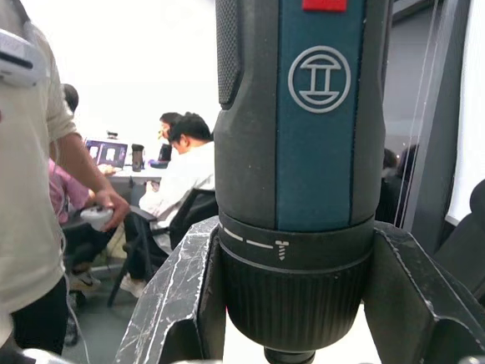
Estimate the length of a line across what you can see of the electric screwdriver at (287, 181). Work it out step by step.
Real size ≈ 3.7 cm
Opposite edges: (216, 181), (380, 183)
Size in pixels = √((380 - 216)² + (183 - 181)²) = 164 px
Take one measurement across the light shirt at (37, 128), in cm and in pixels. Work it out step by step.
Real size ≈ 53.1 cm
Opposite edges: (37, 31), (37, 299)
Size in pixels = 299 - 31 = 268 px
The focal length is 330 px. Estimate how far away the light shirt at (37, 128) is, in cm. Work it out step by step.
Depth = focal length × real size / size in pixels = 330 × 53.1 / 268 = 65.4 cm
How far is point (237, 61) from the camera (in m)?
0.065
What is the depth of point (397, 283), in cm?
6.9
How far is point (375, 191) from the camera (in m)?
0.074
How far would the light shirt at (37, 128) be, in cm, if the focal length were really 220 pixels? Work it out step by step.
Depth = focal length × real size / size in pixels = 220 × 53.1 / 268 = 43.6 cm
